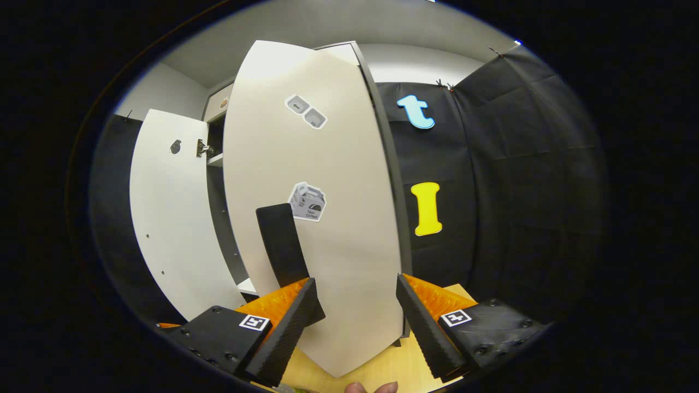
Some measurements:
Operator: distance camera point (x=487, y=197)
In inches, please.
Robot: 30.3 inches.
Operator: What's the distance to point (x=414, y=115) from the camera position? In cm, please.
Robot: 87.6 centimetres.
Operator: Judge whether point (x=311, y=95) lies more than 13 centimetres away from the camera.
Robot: Yes.
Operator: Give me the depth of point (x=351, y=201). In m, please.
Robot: 0.287 metres.
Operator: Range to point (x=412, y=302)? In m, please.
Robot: 0.096 metres.
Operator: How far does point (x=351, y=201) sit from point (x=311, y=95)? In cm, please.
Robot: 24.4 centimetres.
